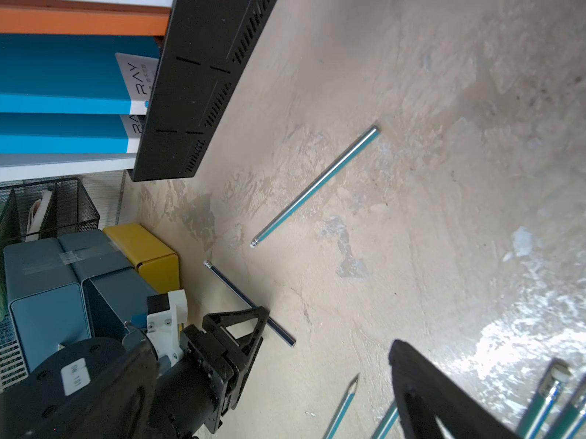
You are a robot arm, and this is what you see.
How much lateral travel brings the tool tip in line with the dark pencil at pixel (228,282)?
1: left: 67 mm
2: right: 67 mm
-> 1
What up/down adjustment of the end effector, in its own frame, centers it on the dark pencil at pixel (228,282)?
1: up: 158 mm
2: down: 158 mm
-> 2
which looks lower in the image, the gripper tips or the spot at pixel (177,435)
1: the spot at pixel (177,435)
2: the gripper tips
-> 1
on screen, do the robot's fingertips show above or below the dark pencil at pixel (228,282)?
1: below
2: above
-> 1
